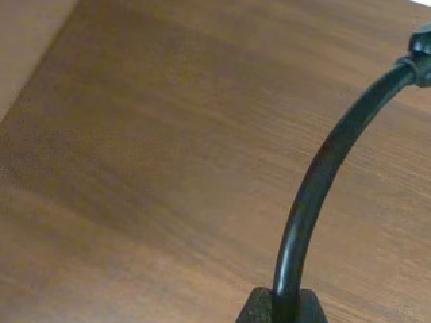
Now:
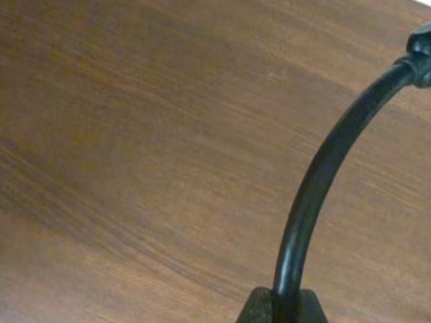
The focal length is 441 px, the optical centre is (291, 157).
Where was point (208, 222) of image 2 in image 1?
[269, 230]
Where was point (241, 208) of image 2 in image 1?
hidden
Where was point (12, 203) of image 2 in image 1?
[99, 212]
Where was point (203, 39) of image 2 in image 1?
[263, 64]
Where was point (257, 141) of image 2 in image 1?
[313, 155]
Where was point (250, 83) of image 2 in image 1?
[306, 101]
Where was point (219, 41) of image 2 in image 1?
[278, 65]
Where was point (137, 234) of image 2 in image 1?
[204, 241]
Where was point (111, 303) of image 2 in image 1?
[182, 303]
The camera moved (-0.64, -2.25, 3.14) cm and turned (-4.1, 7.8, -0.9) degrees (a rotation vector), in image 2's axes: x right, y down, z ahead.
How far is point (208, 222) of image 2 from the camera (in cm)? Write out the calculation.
In image 1: (269, 230)
Lens distortion: small
Without the rotation = (269, 230) rotated by (4.1, -7.8, 0.9) degrees = (208, 198)
Disparity in y = 198 - 222 = -24 px
Pixels from centre = 198 - 157 = 41 px
Depth = (focal length · move down - pixels from centre · move ahead) / disparity = (441 · (-2.25) - 41 · 3.14) / (-24) = (-992.25 - 128.74) / (-24) = -1120.99 / (-24) = 46.7 cm
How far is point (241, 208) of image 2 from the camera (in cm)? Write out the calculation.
In image 1: hidden, so can't triangulate
Estimated depth ≈ 47.7 cm
